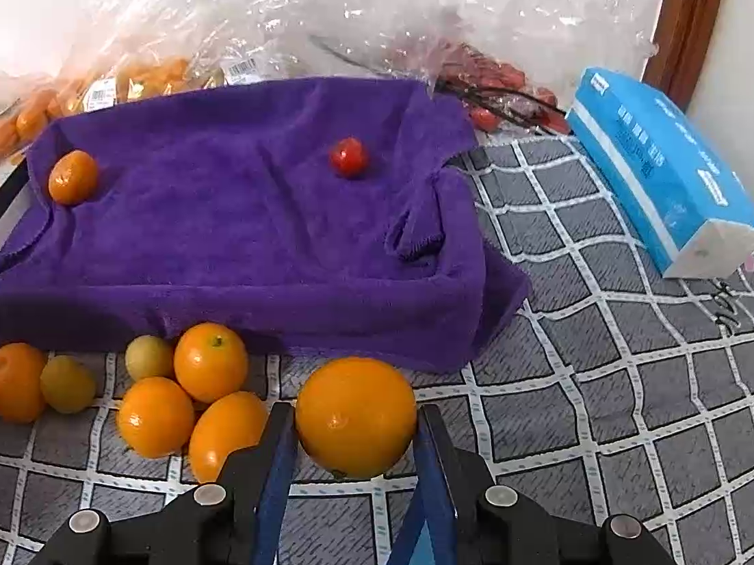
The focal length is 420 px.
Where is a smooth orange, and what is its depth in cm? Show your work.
Pixel: (356, 414)
Endpoints: (300, 388), (410, 443)
Size in pixels = sqrt((410 - 300)^2 + (443 - 388)^2) = 123 px
True size ≈ 3.2 cm
Depth = focal length * true size / size in pixels = 420 * 3.2 / 123 = 10.9 cm
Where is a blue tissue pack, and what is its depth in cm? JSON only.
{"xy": [664, 179], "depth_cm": 18.6}
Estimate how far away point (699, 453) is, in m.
0.137
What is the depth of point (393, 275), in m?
0.201
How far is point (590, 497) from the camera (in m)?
0.134
